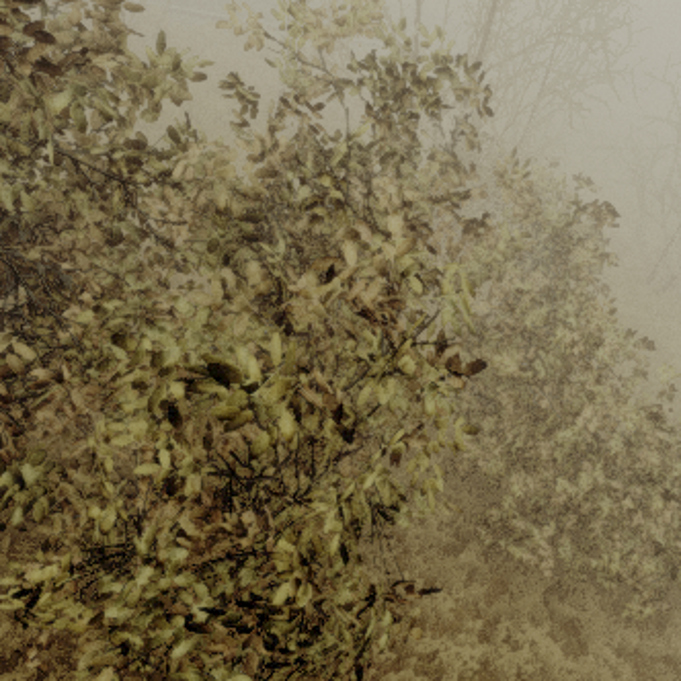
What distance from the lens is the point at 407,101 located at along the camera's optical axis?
18.1ft

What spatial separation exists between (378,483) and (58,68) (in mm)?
3310

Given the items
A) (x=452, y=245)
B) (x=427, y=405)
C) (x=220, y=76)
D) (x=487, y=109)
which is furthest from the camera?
(x=220, y=76)

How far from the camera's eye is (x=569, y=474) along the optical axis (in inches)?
324

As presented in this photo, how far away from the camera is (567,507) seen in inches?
331

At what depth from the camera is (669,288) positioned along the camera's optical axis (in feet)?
55.9

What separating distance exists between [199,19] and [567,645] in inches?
932

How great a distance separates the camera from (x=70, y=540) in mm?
5543

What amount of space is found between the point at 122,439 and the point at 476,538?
638 cm

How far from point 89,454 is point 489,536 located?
5.41 meters

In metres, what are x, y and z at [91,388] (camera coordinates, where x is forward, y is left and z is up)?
(5.97, 2.04, -0.43)

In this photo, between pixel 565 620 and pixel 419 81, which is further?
pixel 565 620

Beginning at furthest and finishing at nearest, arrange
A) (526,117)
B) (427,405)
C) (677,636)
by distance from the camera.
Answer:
(526,117) → (677,636) → (427,405)

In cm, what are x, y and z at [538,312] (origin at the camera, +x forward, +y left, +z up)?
(780, -246, 34)

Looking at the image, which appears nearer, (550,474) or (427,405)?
(427,405)

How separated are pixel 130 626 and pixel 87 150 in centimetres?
338

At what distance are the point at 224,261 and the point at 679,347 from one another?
1374 centimetres

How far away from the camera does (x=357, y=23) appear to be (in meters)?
5.91

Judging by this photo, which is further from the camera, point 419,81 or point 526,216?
point 526,216

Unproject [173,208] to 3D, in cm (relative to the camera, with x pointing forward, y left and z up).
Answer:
(547, 124, 102)

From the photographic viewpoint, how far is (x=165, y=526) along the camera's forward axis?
3.94 metres

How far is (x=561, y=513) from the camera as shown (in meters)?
8.47
